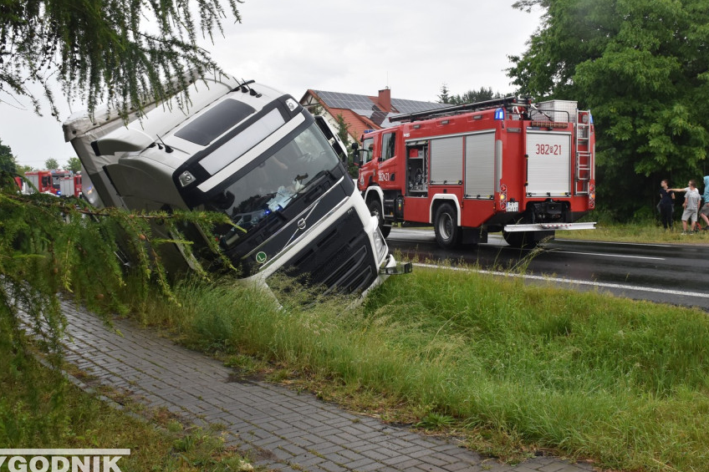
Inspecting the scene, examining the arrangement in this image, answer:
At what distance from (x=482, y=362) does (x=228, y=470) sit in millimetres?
3572

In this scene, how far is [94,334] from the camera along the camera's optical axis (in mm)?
7362

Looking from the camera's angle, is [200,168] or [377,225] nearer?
[200,168]

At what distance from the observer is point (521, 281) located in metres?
9.62

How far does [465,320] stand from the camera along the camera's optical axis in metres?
8.64

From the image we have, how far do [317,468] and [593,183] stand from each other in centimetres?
1404

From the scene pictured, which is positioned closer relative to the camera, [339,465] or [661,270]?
[339,465]

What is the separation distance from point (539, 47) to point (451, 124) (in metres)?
11.2

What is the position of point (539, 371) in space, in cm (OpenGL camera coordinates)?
(172, -126, -658)

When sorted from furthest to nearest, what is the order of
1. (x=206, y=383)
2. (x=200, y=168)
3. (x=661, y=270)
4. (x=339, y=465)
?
1. (x=661, y=270)
2. (x=200, y=168)
3. (x=206, y=383)
4. (x=339, y=465)

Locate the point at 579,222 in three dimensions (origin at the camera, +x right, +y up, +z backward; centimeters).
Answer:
(526, 31, -1645)

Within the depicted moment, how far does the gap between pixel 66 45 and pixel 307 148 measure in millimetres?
4714

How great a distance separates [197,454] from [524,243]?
47.0 feet

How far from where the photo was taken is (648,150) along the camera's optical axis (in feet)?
71.2

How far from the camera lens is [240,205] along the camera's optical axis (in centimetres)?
775

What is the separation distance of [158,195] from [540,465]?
5.09m

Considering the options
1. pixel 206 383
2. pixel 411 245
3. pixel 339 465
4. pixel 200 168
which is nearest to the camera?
pixel 339 465

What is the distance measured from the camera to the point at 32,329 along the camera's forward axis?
3.16 m

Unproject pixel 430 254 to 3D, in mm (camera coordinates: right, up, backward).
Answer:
(1653, -400, -15502)

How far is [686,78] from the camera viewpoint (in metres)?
22.7

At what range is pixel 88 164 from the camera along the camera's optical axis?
9020 millimetres

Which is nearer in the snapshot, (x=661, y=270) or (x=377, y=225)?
(x=377, y=225)

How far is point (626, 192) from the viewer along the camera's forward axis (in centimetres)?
2473
